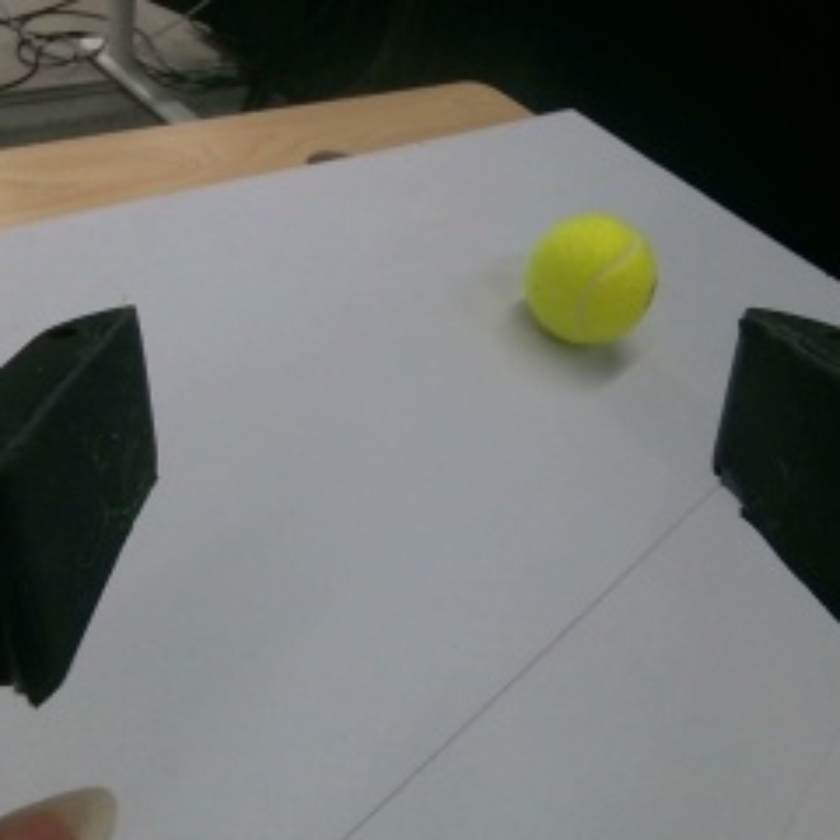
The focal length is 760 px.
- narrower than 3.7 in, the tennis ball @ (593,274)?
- Yep
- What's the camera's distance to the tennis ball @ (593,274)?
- 14.5 in or so.
